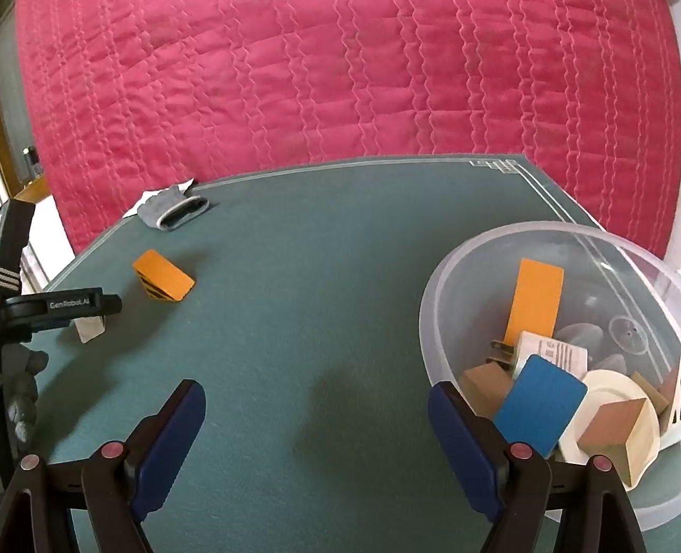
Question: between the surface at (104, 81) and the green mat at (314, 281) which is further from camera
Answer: The surface at (104, 81)

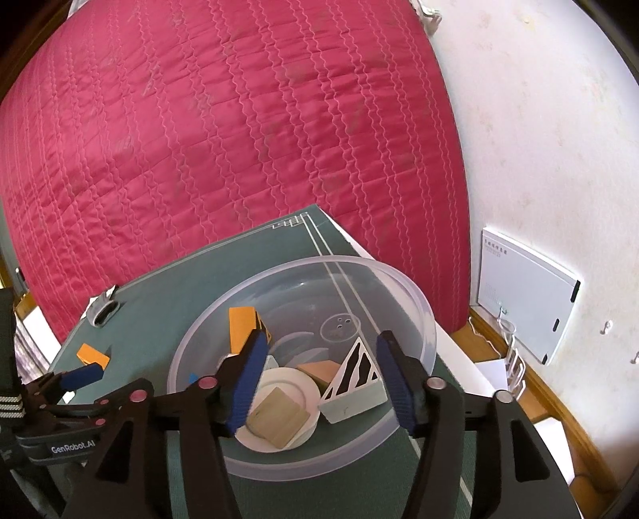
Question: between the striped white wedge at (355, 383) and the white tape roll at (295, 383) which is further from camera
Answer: The white tape roll

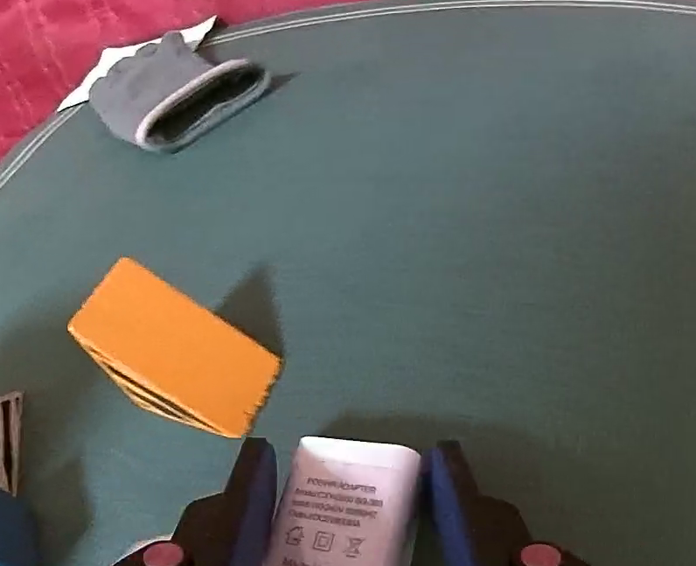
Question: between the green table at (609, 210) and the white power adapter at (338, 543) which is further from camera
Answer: The green table

